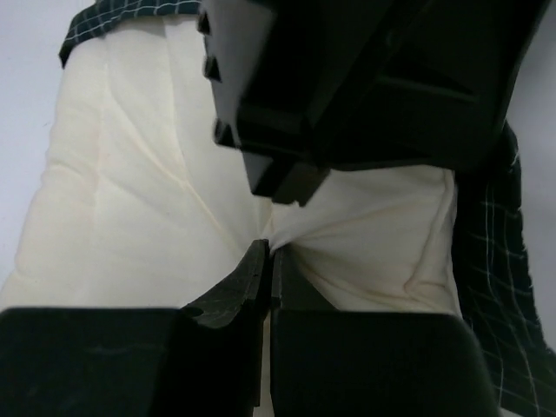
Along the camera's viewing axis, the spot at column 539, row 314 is 0.20 m out.
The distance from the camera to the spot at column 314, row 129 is 0.07 m.
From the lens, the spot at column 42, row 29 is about 0.42 m away.
